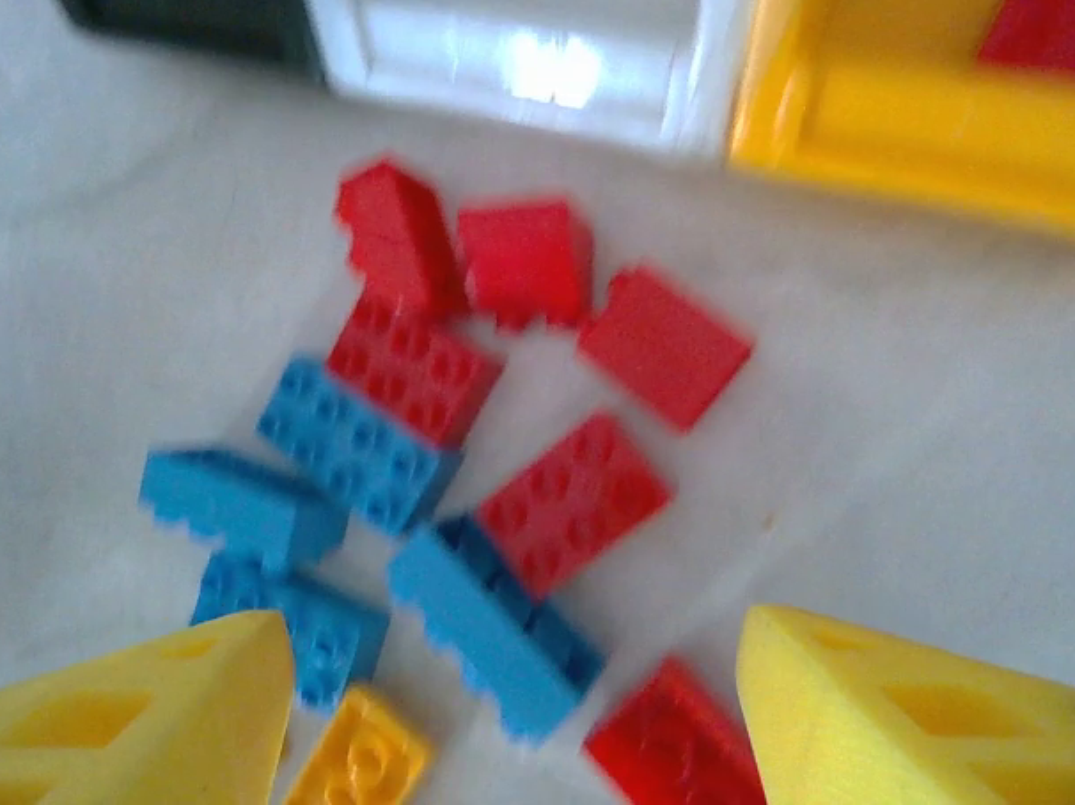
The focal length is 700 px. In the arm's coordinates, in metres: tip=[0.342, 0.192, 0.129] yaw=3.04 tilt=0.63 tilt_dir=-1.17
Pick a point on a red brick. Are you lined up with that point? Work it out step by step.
Red brick: at (1033, 7)
Where the gripper would land if lowered straight down: (645, 533)
Error right in the picture ≈ 0.092 m
Error up in the picture ≈ 0.121 m
Picture right, in the arm's axes = (cos(yaw), sin(yaw)) = (cos(3.04), sin(3.04)) = (-0.995, 0.101)
Picture up, in the arm's axes = (-sin(yaw), cos(yaw)) = (-0.101, -0.995)
Move = error right · picture right + error up · picture up = 0.092 · (-0.995, 0.101) + 0.121 · (-0.101, -0.995) = (-0.104, -0.111) m
New position = tip + move = (0.342, 0.192) + (-0.104, -0.111) = (0.238, 0.081) m
Length of the move = √((-0.104)² + (-0.111)²) = 0.152 m
Lined up (within 0.02 m)? 0.152 ≥ 0.02, so no
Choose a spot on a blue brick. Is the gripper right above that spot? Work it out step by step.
Blue brick: at (494, 625)
Where the gripper would land if lowered straight down: (645, 533)
Error right in the picture ≈ -0.036 m
Error up in the picture ≈ -0.022 m
Picture right, in the arm's axes = (cos(yaw), sin(yaw)) = (cos(3.04), sin(3.04)) = (-0.995, 0.101)
Picture up, in the arm's axes = (-sin(yaw), cos(yaw)) = (-0.101, -0.995)
Move = error right · picture right + error up · picture up = -0.036 · (-0.995, 0.101) + (-0.022) · (-0.101, -0.995) = (0.038, 0.018) m
New position = tip + move = (0.342, 0.192) + (0.038, 0.018) = (0.380, 0.210) m
Length of the move = √(0.038² + 0.018²) = 0.042 m
Lined up (within 0.02 m)? 0.042 ≥ 0.02, so no
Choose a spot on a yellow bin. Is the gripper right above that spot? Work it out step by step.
Yellow bin: at (900, 98)
Where the gripper would land if lowered straight down: (645, 533)
Error right in the picture ≈ 0.063 m
Error up in the picture ≈ 0.098 m
Picture right, in the arm's axes = (cos(yaw), sin(yaw)) = (cos(3.04), sin(3.04)) = (-0.995, 0.101)
Picture up, in the arm's axes = (-sin(yaw), cos(yaw)) = (-0.101, -0.995)
Move = error right · picture right + error up · picture up = 0.063 · (-0.995, 0.101) + 0.098 · (-0.101, -0.995) = (-0.073, -0.091) m
New position = tip + move = (0.342, 0.192) + (-0.073, -0.091) = (0.269, 0.101) m
Length of the move = √((-0.073)² + (-0.091)²) = 0.117 m
Lined up (within 0.02 m)? 0.117 ≥ 0.02, so no
